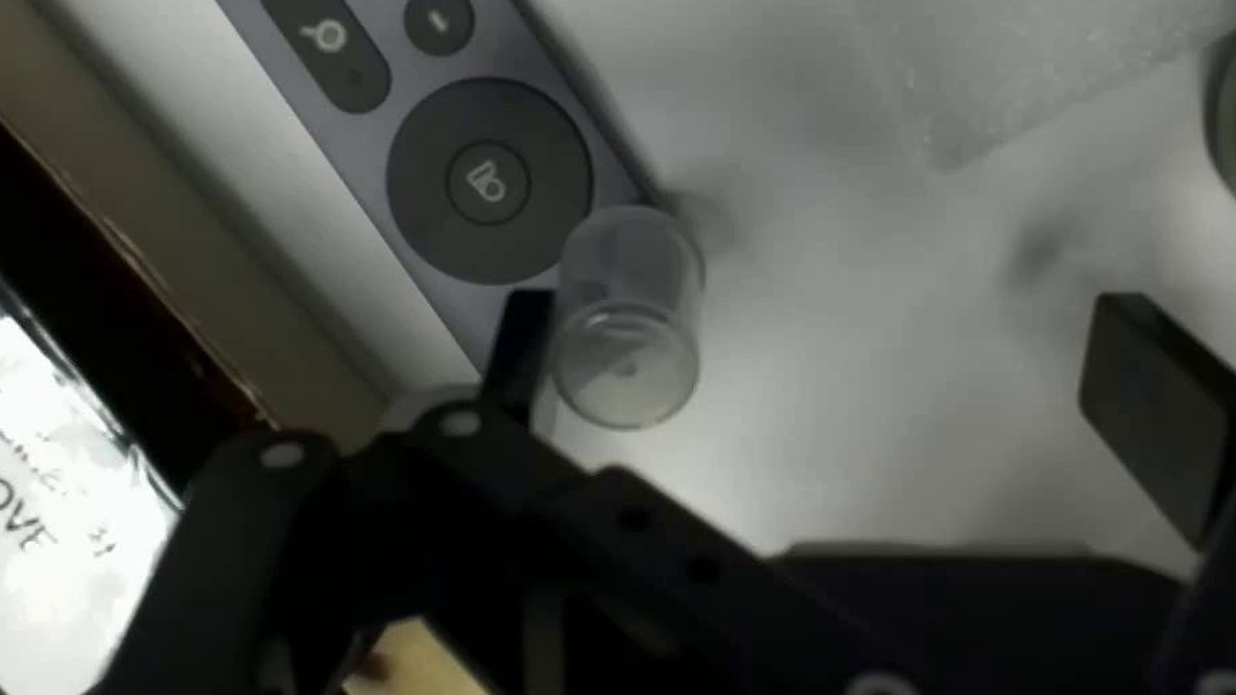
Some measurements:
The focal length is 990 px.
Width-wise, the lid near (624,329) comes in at 2cm.
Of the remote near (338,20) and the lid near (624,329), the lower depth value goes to the lid.
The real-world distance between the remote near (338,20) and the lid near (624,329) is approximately 8cm.
